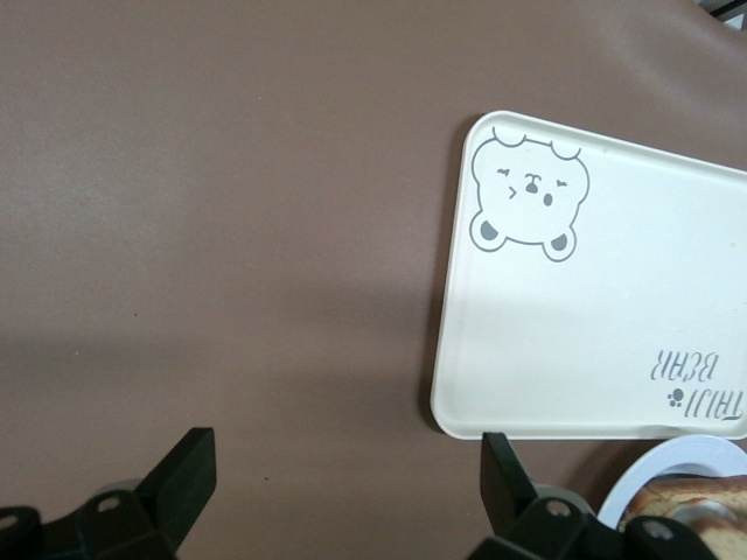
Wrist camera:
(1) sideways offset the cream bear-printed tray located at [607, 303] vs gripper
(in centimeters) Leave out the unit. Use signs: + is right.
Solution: 22.0
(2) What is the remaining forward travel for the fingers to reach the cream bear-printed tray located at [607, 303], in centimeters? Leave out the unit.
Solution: 24.9
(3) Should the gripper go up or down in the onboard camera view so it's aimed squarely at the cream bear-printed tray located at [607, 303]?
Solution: up
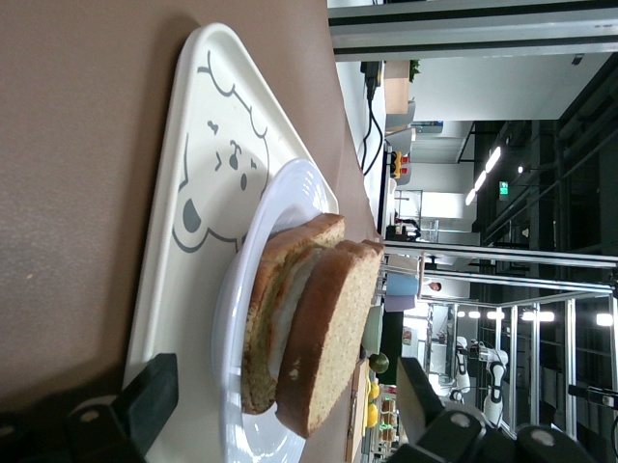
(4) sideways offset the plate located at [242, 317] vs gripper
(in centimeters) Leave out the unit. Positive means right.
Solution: -2.0
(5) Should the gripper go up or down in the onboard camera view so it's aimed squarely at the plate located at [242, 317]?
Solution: up
